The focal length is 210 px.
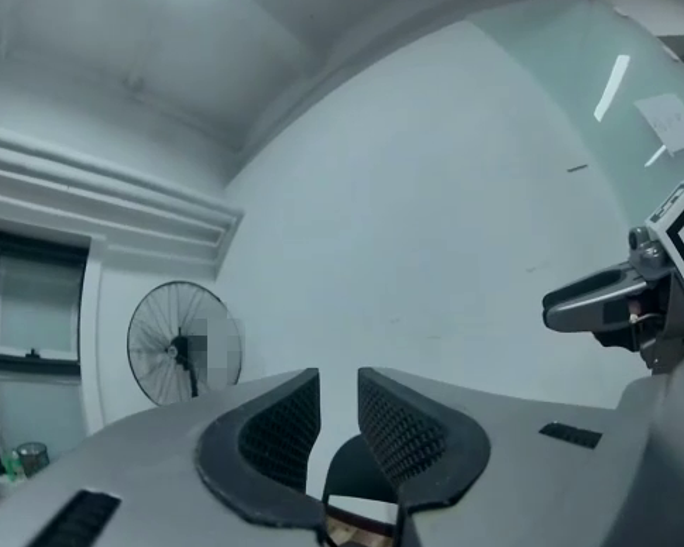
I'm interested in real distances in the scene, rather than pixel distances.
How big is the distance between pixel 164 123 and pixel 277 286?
1.95 meters

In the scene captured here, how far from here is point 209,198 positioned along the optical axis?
130.8cm

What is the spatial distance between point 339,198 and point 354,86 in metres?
0.77

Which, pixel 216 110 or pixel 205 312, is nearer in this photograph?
pixel 205 312

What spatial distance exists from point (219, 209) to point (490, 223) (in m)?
1.63

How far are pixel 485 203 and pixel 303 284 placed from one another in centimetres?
86.2

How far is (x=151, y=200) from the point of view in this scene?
3.550 feet

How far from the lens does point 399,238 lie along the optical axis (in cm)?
80.2

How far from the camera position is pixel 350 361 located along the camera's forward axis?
0.87 metres

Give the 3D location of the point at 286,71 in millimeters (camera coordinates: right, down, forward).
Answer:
(-485, -1839, 1445)

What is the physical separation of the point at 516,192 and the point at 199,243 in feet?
6.90

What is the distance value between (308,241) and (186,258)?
119.9 centimetres

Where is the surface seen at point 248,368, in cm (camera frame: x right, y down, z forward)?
(-61.7, 64.4, 129.6)

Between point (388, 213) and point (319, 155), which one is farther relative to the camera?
point (319, 155)

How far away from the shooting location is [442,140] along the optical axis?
725 mm

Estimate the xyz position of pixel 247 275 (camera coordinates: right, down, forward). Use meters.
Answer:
(-0.655, 0.017, 1.403)

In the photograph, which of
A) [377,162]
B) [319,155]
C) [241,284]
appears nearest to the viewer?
[377,162]

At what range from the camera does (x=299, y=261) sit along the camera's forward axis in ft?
3.62

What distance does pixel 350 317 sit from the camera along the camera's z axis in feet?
2.93

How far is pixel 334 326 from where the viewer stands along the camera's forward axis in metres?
0.93

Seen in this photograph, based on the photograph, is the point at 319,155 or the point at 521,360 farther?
the point at 319,155

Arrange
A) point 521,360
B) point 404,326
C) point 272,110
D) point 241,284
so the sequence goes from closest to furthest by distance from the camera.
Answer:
point 521,360, point 404,326, point 241,284, point 272,110

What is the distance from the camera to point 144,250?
125.6cm
